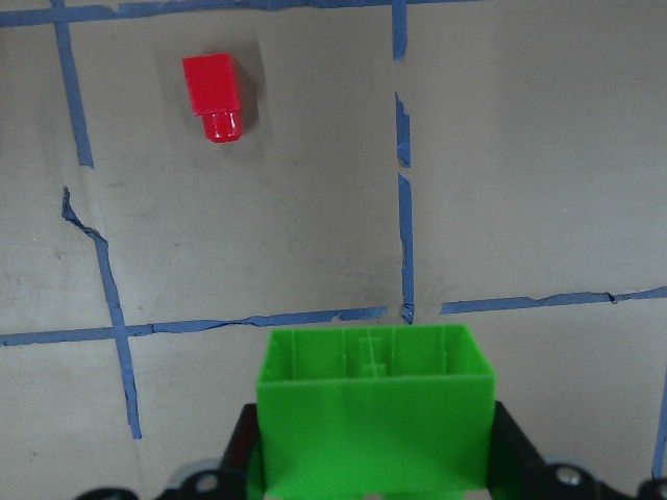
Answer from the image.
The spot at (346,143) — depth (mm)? 367 millimeters.
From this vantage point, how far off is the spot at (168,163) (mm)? 364 millimeters.
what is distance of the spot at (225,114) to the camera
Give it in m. 0.329 meters.
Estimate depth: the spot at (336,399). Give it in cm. 12.6 centimeters.
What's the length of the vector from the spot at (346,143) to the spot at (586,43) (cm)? 19.1 centimeters.
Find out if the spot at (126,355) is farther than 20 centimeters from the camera Yes.
